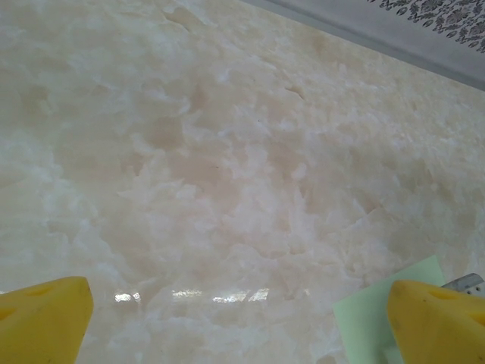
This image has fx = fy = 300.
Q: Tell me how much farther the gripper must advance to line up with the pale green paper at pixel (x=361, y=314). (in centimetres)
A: 16 cm
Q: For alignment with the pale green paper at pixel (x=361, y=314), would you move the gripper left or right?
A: Right
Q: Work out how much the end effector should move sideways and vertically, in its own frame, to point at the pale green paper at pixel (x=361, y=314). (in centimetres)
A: Right by 13 cm; down by 20 cm
